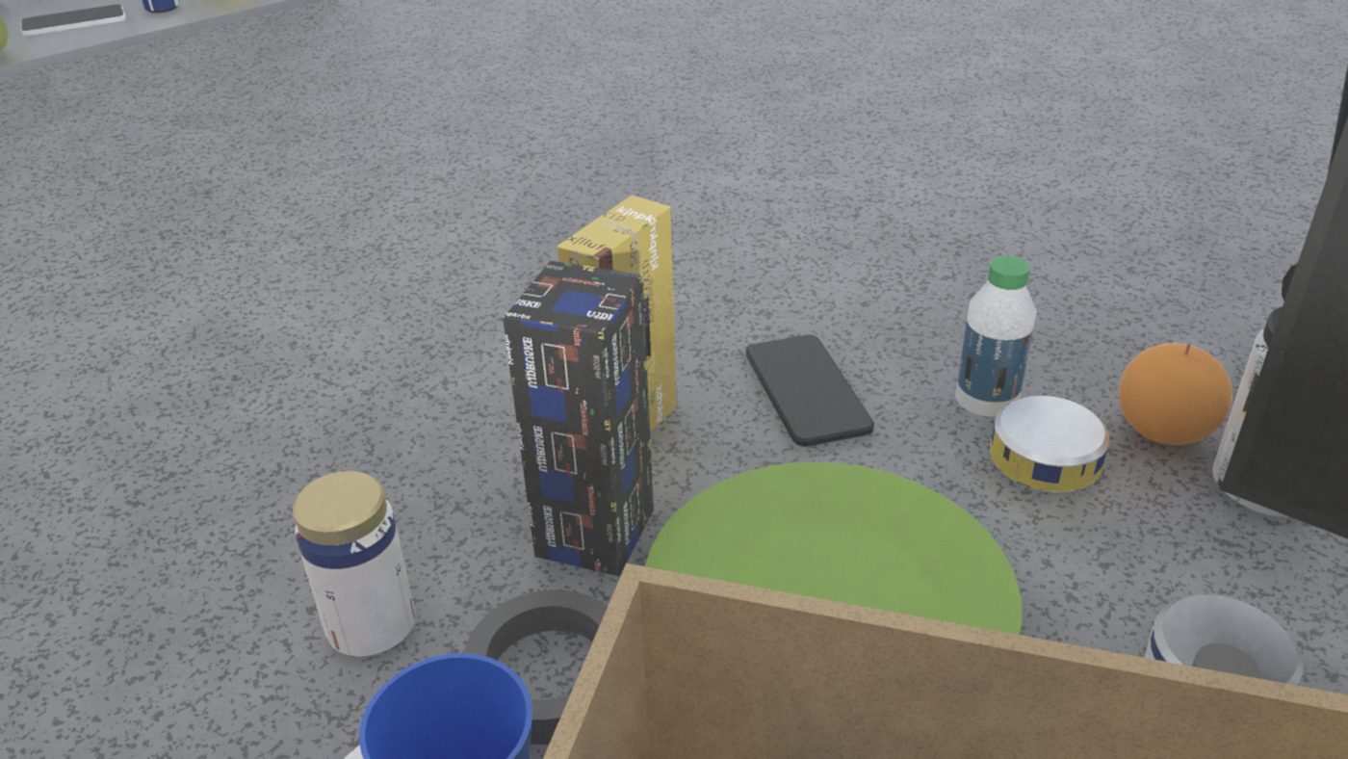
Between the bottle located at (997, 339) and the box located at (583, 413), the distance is 36 centimeters.
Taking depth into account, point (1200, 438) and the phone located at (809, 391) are 31 centimeters apart.
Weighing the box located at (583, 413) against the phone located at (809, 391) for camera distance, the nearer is the box.
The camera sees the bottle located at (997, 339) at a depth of 90 centimeters.
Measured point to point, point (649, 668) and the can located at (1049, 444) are 40 centimeters apart.
